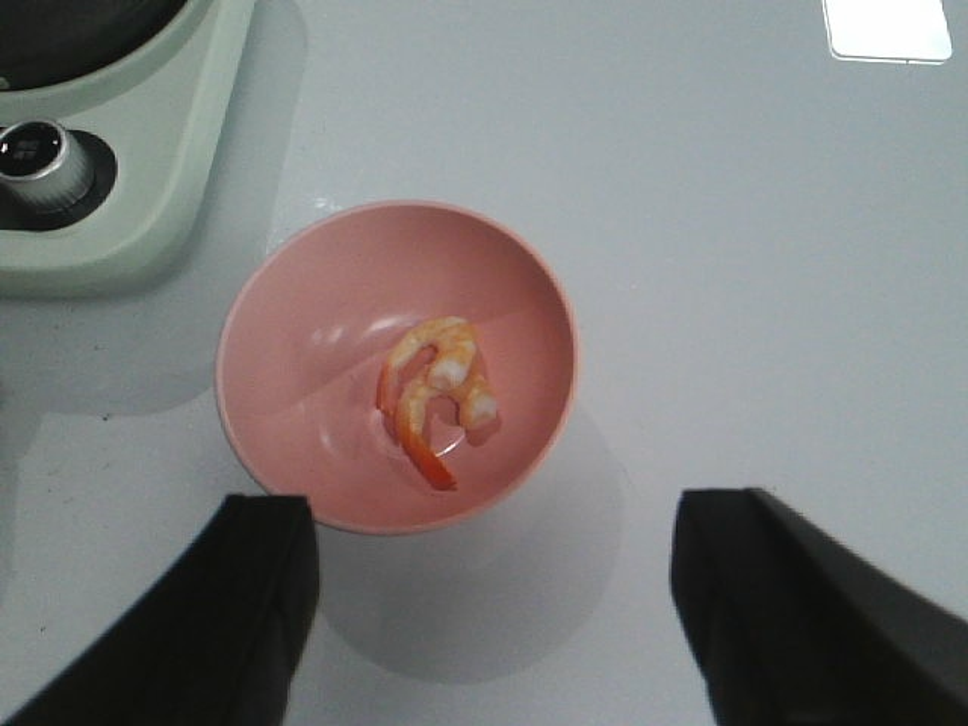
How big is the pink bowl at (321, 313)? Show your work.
Physical size ≈ 13.3 cm
Edge pixels: (217, 367), (575, 367)
Size in the image = 575 − 217 = 358 px
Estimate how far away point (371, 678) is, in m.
0.286
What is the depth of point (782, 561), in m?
0.093
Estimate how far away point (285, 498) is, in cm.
10.7
